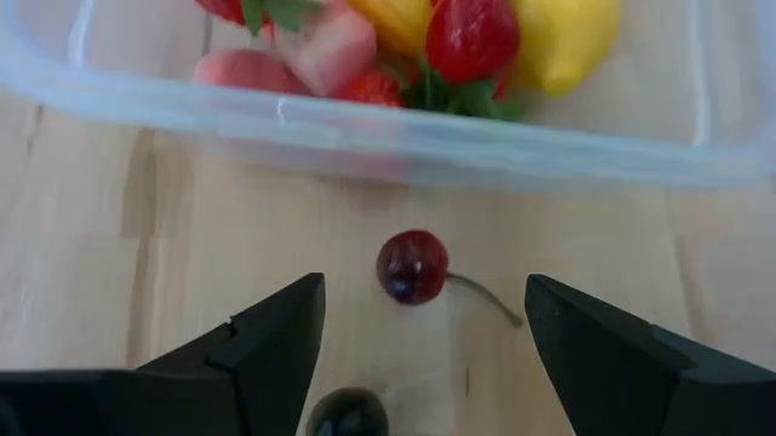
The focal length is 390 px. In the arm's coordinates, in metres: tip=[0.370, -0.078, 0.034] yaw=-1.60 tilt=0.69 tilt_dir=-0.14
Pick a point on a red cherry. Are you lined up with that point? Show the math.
Red cherry: at (412, 267)
Where the gripper would land if lowered vertically: (422, 296)
Gap right in the picture ≈ -0.003 m
Gap up in the picture ≈ 0.008 m
Picture right, in the arm's axes = (cos(yaw), sin(yaw)) = (cos(-1.60), sin(-1.60)) = (-0.029, -1.000)
Picture up, in the arm's axes = (-sin(yaw), cos(yaw)) = (1.000, -0.029)
Move = gap right × picture right + gap up × picture up = -0.003 × (-0.029, -1.000) + 0.008 × (1.000, -0.029) = (0.008, 0.003) m
Goal = tip + move = (0.370, -0.078) + (0.008, 0.003) = (0.378, -0.075) m
Length of the move = √(0.008² + 0.003²) = 0.009 m
Lined up (within 0.02 m)? 0.009 < 0.02, so yes
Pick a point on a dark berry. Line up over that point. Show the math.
Dark berry: at (348, 413)
Where the gripper would land if lowered vertically: (422, 296)
Gap right in the picture ≈ -0.021 m
Gap up in the picture ≈ -0.033 m
Picture right, in the arm's axes = (cos(yaw), sin(yaw)) = (cos(-1.60), sin(-1.60)) = (-0.029, -1.000)
Picture up, in the arm's axes = (-sin(yaw), cos(yaw)) = (1.000, -0.029)
Move = gap right × picture right + gap up × picture up = -0.021 × (-0.029, -1.000) + (-0.033) × (1.000, -0.029) = (-0.032, 0.022) m
Goal = tip + move = (0.370, -0.078) + (-0.032, 0.022) = (0.338, -0.056) m
Length of the move = √((-0.032)² + 0.022²) = 0.039 m
Lined up to begin with (within 0.02 m)? 0.039 ≥ 0.02, so no
